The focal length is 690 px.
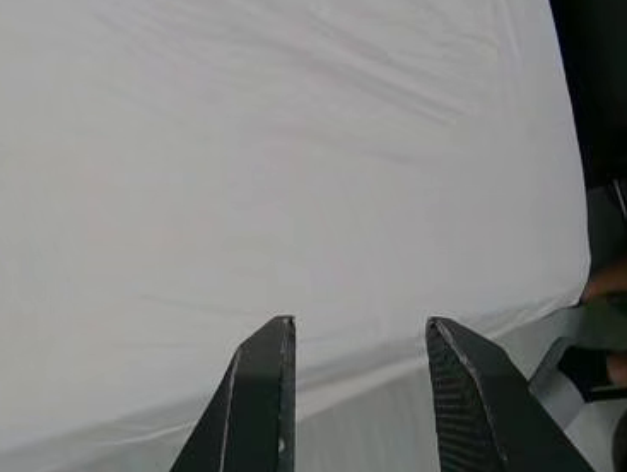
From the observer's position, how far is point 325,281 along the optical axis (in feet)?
1.625

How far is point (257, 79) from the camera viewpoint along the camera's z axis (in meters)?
0.485

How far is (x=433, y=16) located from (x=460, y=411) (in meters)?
0.590

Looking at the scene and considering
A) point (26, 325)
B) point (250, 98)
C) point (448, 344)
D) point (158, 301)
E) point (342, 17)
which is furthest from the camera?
point (342, 17)

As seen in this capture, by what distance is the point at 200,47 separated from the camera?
0.458 m

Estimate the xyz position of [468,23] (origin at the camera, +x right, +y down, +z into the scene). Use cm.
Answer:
(15.0, -20.6, 66.6)

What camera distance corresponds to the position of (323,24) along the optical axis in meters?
0.540

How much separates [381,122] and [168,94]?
19.6 cm

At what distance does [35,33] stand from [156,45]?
7.8 cm

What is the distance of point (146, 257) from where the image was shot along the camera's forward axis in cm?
40.2

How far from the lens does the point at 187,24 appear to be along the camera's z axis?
1.492 feet

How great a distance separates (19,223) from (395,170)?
30.7 cm

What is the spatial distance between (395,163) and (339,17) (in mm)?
125

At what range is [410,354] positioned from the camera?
59.1cm

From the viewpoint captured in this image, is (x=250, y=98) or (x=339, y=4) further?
(x=339, y=4)

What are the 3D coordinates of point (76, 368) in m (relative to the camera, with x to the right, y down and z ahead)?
(-0.126, 0.070, 0.363)

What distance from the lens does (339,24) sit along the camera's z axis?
551 millimetres

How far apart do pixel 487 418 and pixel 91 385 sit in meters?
0.323

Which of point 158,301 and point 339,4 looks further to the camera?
point 339,4

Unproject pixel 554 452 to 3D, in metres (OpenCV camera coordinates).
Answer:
(0.027, 0.025, 0.078)

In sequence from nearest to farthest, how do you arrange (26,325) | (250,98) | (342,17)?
(26,325)
(250,98)
(342,17)

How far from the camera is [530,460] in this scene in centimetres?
7.7

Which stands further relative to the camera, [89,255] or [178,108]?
[178,108]
